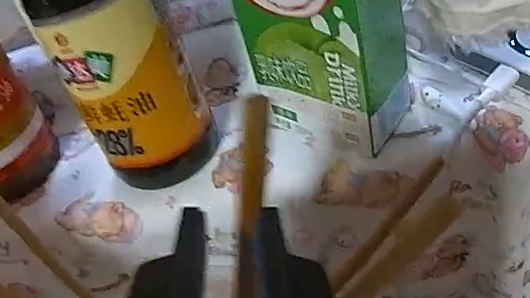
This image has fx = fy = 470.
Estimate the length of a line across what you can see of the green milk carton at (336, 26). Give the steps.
Actual size: about 7.1 cm
Endpoints: (244, 40), (402, 17)
Size in the image = sqrt((402 - 244)^2 + (40 - 17)^2) = 160 px
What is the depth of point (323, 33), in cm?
18.1
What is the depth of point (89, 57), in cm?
18.1
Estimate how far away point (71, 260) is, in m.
0.237
